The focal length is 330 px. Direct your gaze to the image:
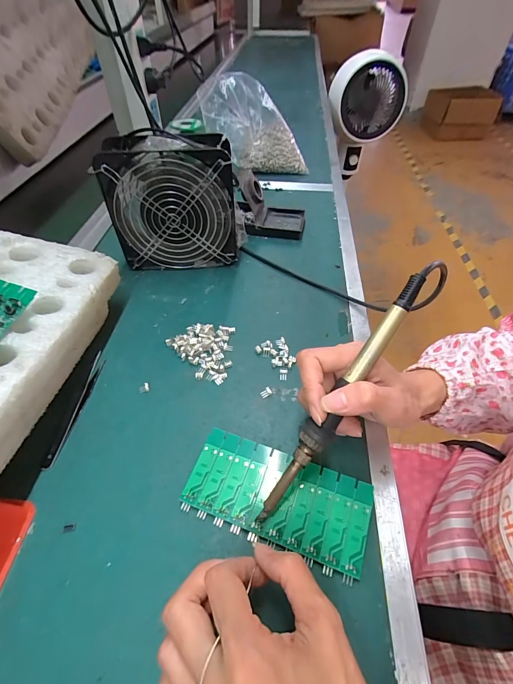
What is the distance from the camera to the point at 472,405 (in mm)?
300

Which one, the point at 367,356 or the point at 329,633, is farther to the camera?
the point at 367,356

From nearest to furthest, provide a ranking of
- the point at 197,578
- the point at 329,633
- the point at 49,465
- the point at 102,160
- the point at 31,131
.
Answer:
1. the point at 329,633
2. the point at 197,578
3. the point at 49,465
4. the point at 102,160
5. the point at 31,131

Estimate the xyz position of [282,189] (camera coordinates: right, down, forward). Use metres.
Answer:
(0.047, -0.283, 0.613)

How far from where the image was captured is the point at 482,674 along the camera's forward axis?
0.268 meters

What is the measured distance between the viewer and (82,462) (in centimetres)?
28.0

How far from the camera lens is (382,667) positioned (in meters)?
0.198

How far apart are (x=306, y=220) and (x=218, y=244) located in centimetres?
18.2

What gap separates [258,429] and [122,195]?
302mm

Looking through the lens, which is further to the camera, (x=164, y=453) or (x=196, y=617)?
(x=164, y=453)

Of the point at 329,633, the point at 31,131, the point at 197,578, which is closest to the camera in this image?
the point at 329,633

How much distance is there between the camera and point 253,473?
0.266 meters

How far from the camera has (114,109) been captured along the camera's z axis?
528mm

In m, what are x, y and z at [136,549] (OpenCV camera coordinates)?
(-0.088, 0.152, 0.238)

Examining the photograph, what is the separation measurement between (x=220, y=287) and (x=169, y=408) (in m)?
0.179

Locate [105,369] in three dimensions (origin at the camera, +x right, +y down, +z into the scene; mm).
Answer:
(-158, 29, 343)

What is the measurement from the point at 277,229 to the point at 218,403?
0.297 m

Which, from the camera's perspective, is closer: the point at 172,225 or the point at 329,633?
the point at 329,633

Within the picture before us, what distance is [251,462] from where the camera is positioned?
0.271 metres

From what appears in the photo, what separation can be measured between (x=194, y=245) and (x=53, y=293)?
0.179 m

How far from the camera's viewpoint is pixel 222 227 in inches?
16.31

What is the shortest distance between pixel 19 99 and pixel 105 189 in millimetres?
405

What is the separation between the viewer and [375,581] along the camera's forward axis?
0.227 meters
